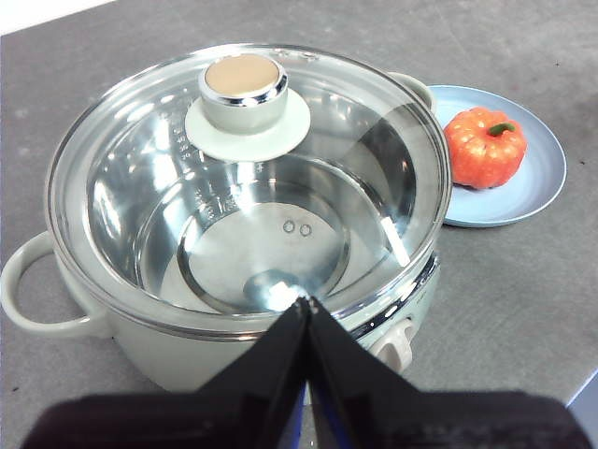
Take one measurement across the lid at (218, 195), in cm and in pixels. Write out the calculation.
True size ~ 23.4 cm
Opposite edges: (52, 231), (445, 146)
Size in the image = sqrt((445 - 52)**2 + (231 - 146)**2) = 402 px
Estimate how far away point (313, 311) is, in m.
0.118
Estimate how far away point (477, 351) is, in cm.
33.1
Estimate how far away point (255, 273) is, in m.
0.336
